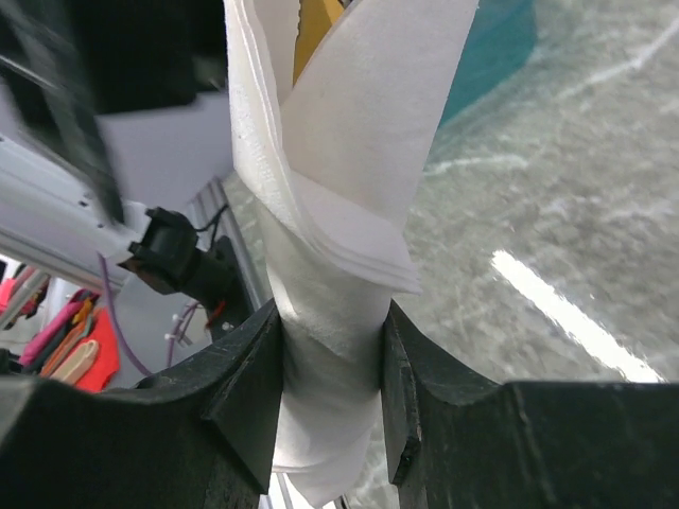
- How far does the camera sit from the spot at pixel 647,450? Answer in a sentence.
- Seen from the camera, the spot at pixel 647,450 lies at a depth of 30 millimetres.
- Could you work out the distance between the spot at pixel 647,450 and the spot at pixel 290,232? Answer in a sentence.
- The straight-line distance between the spot at pixel 647,450 and the spot at pixel 290,232 is 82 millimetres.
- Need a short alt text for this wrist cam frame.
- Black gripper fingers pinch a crumpled white sheet of soft material above a grey marbled surface.
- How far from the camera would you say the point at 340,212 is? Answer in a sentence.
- The distance between the camera and the point at 340,212 comes out to 103 millimetres.
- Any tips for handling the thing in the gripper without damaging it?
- It looks thin and soft, so keep the grip light and move slowly to avoid tearing or creasing it further.
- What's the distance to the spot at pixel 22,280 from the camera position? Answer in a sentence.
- The camera is separated from the spot at pixel 22,280 by 1232 millimetres.
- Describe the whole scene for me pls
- Two dark gripper fingers hold a bunched white sheet in the middle of the view, over a grey mottled surface with a bright streak of reflected light. Part of a teal object and something yellow show behind the sheet at the top. On the left there's a pale structure with a black device and cables, plus some colourful items in the background.
